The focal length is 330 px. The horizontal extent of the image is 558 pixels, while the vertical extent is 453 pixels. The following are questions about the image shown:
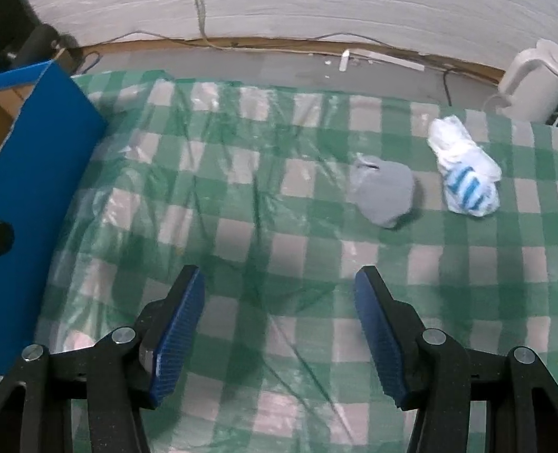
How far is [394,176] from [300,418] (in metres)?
0.199

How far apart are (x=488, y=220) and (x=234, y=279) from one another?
235 mm

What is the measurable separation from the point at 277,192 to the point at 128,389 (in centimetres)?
23.6

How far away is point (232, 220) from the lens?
11.06 inches

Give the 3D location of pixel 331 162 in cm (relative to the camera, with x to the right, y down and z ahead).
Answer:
(4.7, -5.7, 28.8)

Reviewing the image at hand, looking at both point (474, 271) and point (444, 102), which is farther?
point (444, 102)

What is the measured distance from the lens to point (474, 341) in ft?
0.751

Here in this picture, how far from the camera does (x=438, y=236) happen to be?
10.35 inches

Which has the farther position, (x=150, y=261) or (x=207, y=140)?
(x=207, y=140)

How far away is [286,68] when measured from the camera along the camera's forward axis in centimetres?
80.7

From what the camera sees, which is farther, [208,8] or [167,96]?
[208,8]

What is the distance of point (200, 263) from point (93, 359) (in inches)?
8.07

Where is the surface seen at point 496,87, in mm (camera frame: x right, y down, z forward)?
(624, -379, 715)

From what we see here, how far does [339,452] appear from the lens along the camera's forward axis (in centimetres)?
20.4

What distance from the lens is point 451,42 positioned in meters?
0.664

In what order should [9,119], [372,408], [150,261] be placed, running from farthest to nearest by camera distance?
1. [9,119]
2. [150,261]
3. [372,408]

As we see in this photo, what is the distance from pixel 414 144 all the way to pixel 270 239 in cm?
16.0

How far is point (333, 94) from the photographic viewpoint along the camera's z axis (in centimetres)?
29.2

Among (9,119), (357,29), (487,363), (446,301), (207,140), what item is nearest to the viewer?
(487,363)

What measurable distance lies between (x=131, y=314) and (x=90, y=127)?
0.678 ft

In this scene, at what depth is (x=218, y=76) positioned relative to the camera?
829 mm

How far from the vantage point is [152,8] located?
0.755 meters

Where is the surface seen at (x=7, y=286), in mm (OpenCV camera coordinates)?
(-247, 64, 218)
